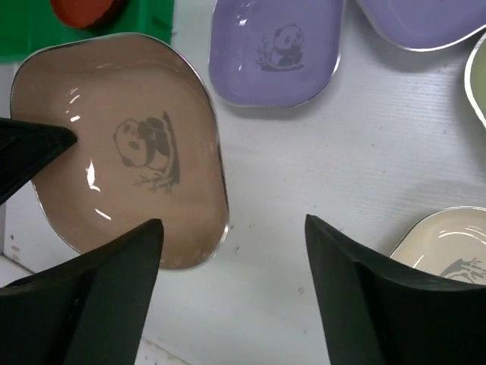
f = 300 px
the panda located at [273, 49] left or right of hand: right
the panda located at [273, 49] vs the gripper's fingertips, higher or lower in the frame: higher
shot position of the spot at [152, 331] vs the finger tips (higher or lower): lower
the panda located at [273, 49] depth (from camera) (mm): 332
